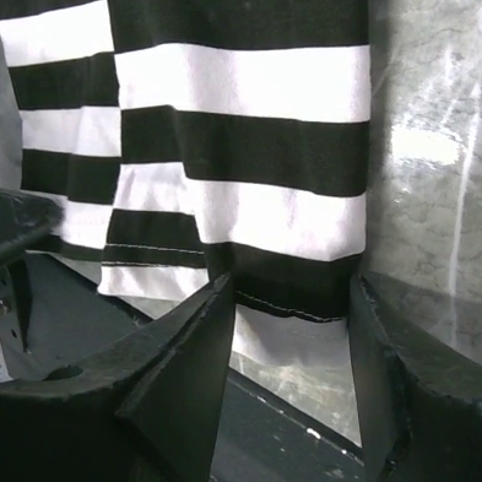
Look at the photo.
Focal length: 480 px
(1) How far am I from the striped cloth at (190,70), measured at the fingertips?
Solution: About 0.072 m.
